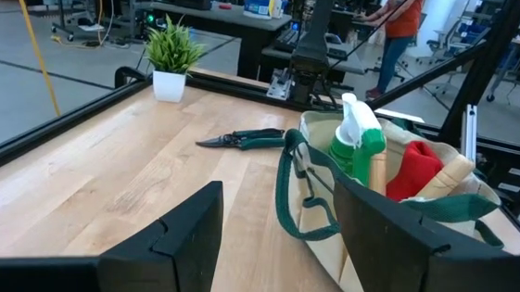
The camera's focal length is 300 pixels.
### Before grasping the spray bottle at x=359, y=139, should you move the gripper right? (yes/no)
yes

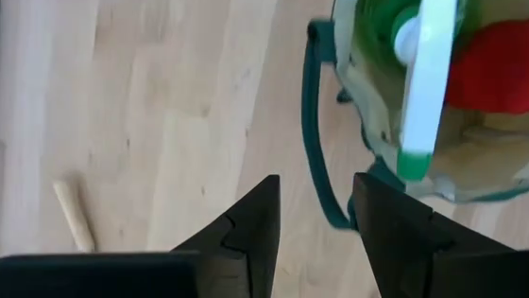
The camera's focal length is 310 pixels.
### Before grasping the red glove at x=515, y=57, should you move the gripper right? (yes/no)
yes

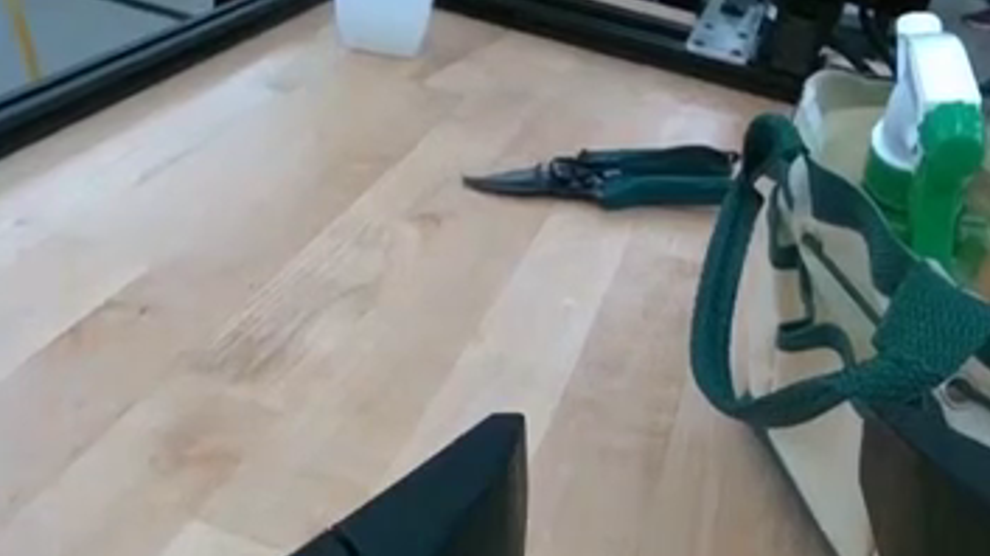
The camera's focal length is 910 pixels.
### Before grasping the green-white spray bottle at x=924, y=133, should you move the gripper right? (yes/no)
yes

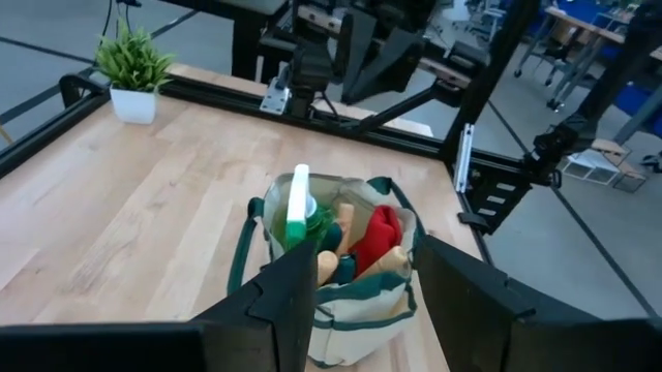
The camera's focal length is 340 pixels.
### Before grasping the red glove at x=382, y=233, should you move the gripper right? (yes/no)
yes

